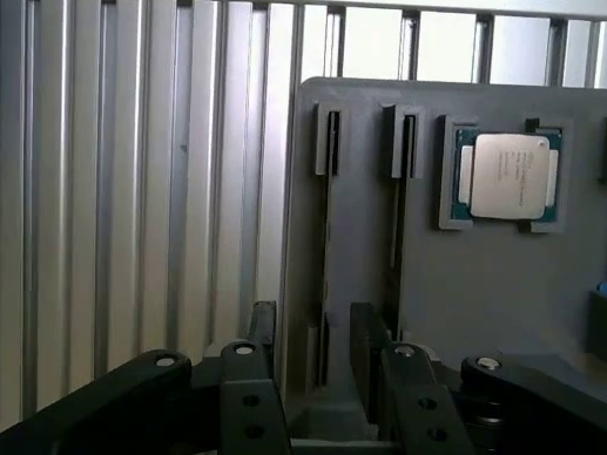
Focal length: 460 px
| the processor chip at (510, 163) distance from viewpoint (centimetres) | 22.7 |
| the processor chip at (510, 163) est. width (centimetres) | 3.9 |
